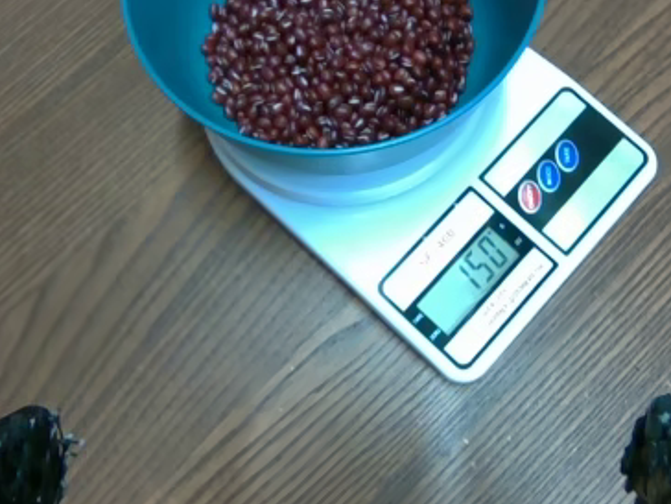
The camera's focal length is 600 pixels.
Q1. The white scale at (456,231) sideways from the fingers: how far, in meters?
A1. For the white scale at (456,231): 0.048 m right.

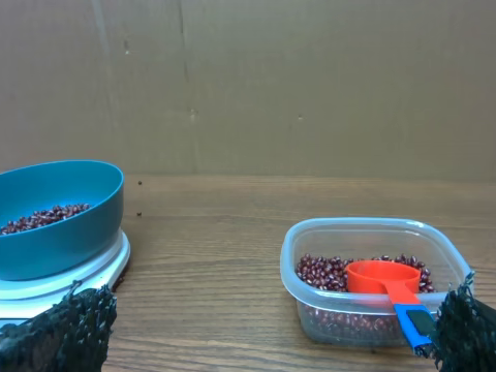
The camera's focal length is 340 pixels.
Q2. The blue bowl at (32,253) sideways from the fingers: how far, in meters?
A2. For the blue bowl at (32,253): 0.216 m left.

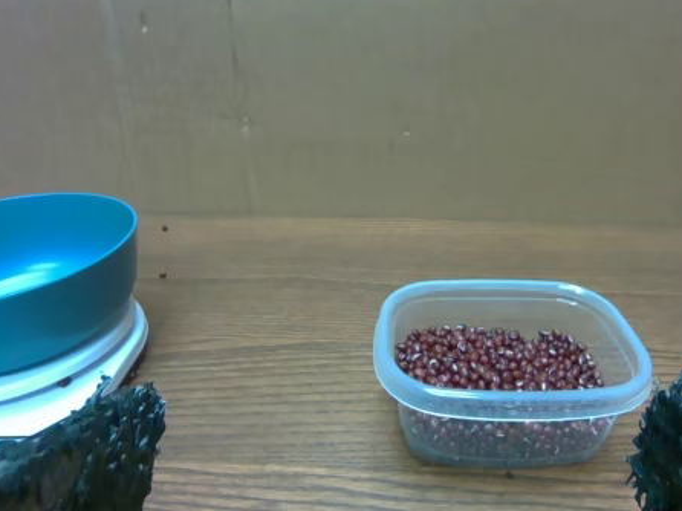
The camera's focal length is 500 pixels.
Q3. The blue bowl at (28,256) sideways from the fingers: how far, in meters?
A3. For the blue bowl at (28,256): 0.305 m left.

